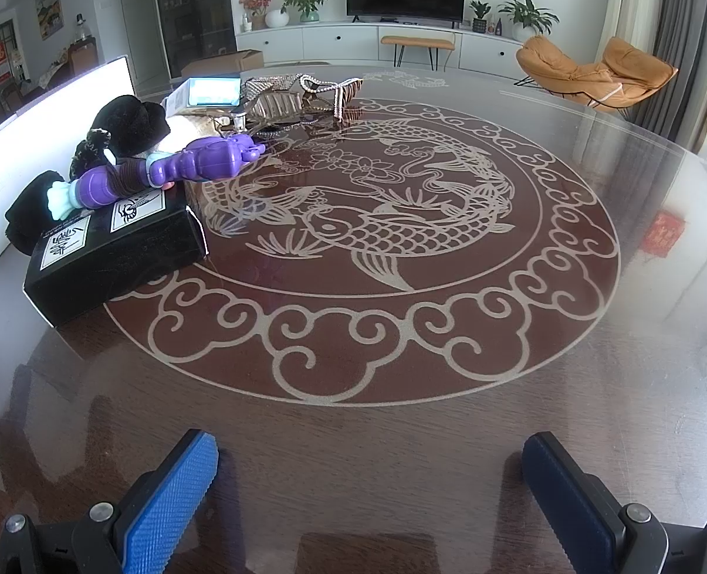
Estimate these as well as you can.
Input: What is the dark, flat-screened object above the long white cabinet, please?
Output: A television.
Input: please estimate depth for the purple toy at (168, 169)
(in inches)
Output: about 5.6 inches
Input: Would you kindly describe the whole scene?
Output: A gripper with two blue-padded fingers is held over a shiny brown table decorated with a round fish and scroll pattern. A group of items, including a black box with a purple object on top, sits on the left side of the table. Behind it is a living room with a white cabinet, potted plants, a wooden bench and a leather-look chair.
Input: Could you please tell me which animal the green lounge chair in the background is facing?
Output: The lounge chair is tan, and no live animal is visible.
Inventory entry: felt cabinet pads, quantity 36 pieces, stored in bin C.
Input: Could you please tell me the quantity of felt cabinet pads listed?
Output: 36 pieces.
